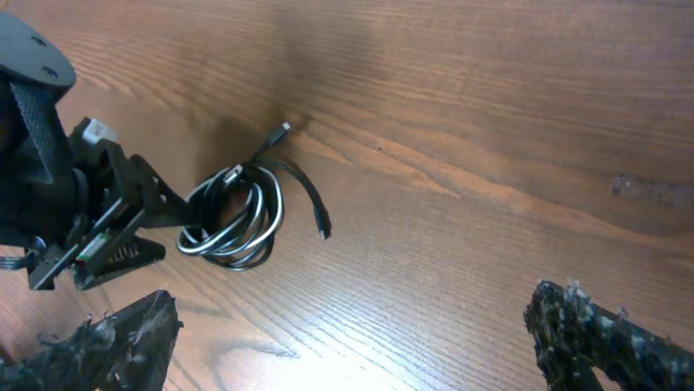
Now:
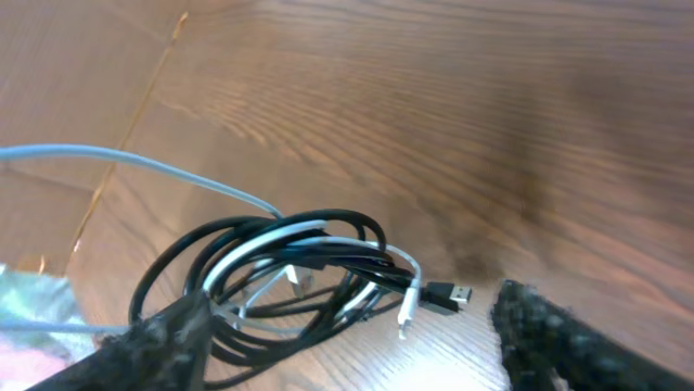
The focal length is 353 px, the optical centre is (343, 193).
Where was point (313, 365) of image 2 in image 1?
[184, 285]
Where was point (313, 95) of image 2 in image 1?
[179, 46]
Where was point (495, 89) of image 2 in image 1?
[329, 39]
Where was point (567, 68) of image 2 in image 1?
[379, 22]
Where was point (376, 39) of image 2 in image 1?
out of view
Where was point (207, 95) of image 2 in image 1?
[62, 47]
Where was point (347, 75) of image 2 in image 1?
[210, 27]
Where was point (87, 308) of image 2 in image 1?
out of view
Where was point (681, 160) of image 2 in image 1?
[442, 86]
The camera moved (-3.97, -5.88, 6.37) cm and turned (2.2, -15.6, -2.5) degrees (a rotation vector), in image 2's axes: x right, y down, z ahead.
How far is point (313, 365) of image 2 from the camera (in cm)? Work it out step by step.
In image 1: (184, 285)
Lens distortion: small
Without the rotation = (184, 285) rotated by (-2.2, 15.6, 2.5) degrees = (285, 287)
Disparity in y = 287 - 365 = -78 px
Pixels from centre = 287 - 193 = 94 px
Depth = (focal length * move down - pixels from centre * move ahead) / disparity = (353 * (-5.88) - 94 * 6.37) / (-78) = (-2075.64 - 598.78) / (-78) = -2674.42 / (-78) = 34.3 cm
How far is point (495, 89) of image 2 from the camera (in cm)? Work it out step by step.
In image 1: (329, 39)
Lens distortion: small
Without the rotation = (329, 39) rotated by (-2.2, 15.6, 2.5) degrees = (433, 52)
Disparity in x = 433 - 495 = -62 px
Pixels from centre = 433 - 343 = 90 px
Depth = (focal length * move right - pixels from centre * move ahead) / disparity = (353 * (-3.97) - 90 * 6.37) / (-62) = (-1401.41 - 573.3) / (-62) = -1974.71 / (-62) = 31.9 cm
